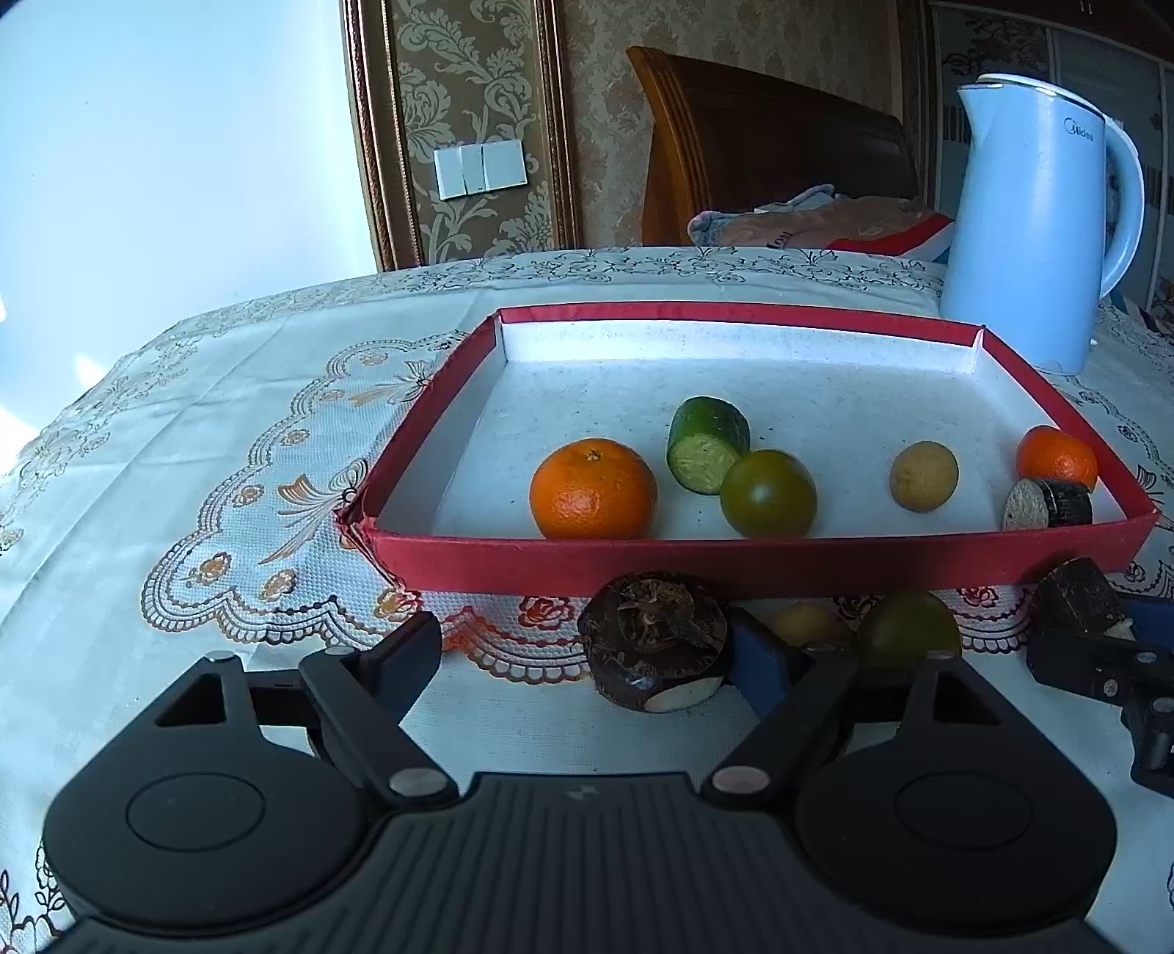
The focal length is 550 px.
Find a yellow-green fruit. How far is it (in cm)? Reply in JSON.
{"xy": [923, 478], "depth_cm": 18.1}
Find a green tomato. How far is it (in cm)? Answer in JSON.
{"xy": [768, 492], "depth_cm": 17.6}
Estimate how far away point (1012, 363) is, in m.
0.24
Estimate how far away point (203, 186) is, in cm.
58.8
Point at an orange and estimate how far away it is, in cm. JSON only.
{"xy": [593, 488], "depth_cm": 17.6}
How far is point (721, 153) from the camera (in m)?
1.08
